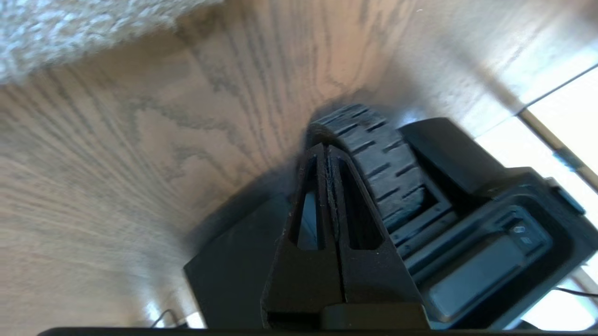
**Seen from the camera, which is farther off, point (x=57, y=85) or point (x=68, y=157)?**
point (x=68, y=157)

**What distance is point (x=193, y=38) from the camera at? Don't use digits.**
twenty centimetres

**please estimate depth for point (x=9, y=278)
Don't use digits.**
thirty centimetres

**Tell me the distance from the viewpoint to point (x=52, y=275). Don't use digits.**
thirty-five centimetres

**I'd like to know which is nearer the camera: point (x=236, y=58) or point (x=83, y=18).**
point (x=83, y=18)

